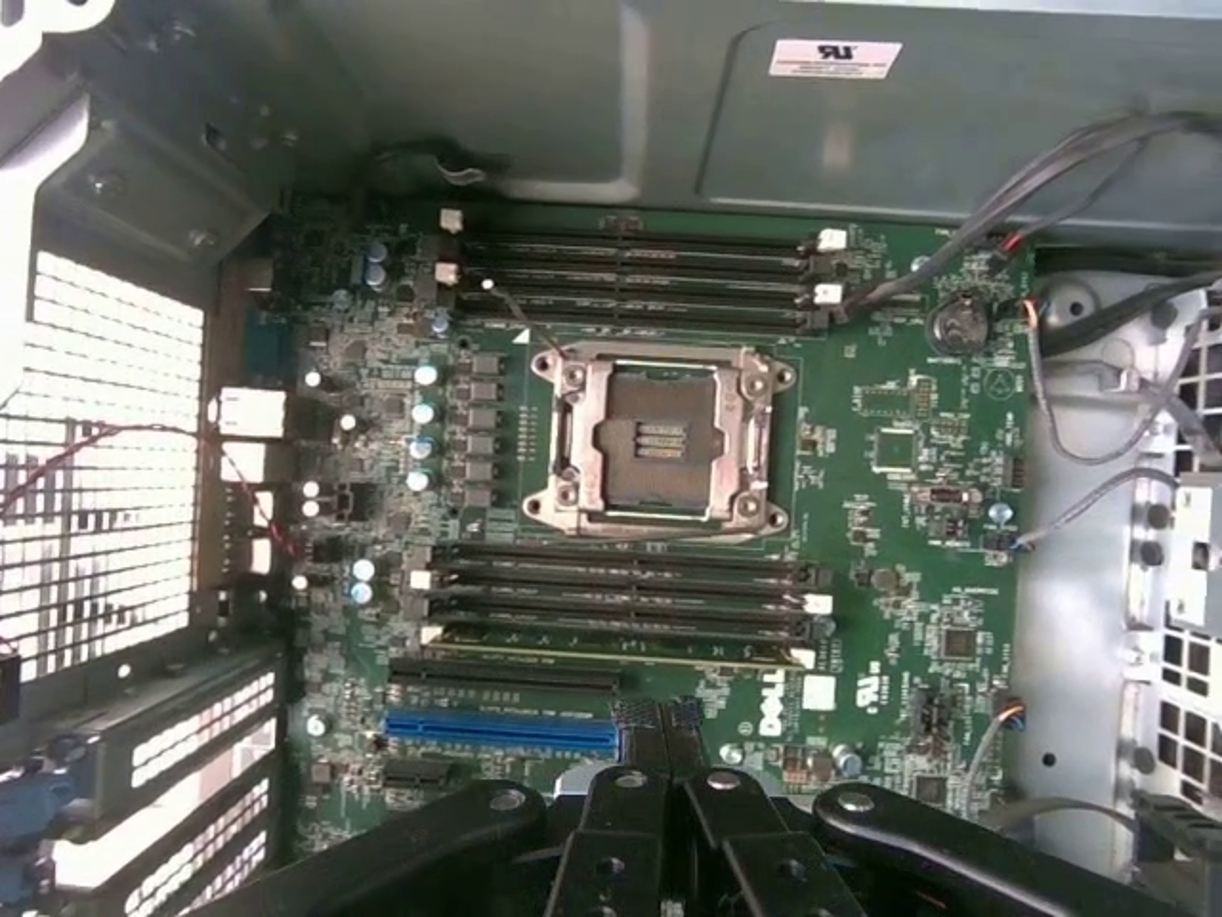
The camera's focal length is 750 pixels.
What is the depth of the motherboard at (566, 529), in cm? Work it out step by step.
Actual span ≈ 28.5 cm
Endpoints: (294, 527), (1014, 534)
Span in the image = √((1014 − 294)² + (534 − 527)²) = 720 px
Distance from the camera = focal length × actual span ÷ span in the image = 750 × 28.5 ÷ 720 = 29.7 cm
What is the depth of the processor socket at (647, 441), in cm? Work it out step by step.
Actual span ≈ 8.4 cm
Endpoints: (551, 437), (767, 446)
Span in the image = √((767 − 551)² + (446 − 437)²) = 216 px
Distance from the camera = focal length × actual span ÷ span in the image = 750 × 8.4 ÷ 216 = 29.2 cm
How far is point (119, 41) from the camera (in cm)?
17.3
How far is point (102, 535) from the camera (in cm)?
22.0
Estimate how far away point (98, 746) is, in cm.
19.4
